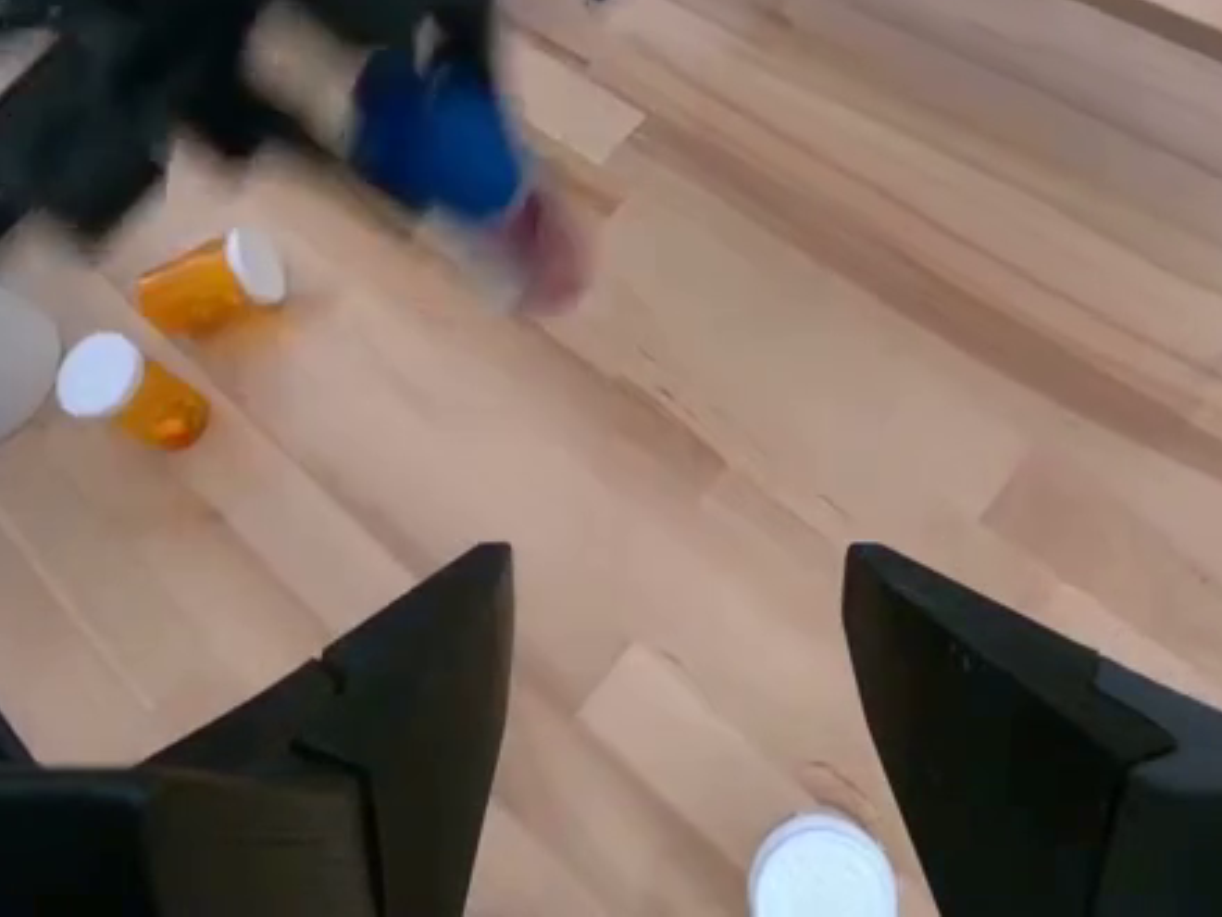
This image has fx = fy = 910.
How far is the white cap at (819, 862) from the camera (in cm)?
28.1
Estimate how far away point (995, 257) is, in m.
0.440
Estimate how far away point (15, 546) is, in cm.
49.9
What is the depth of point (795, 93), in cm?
49.7
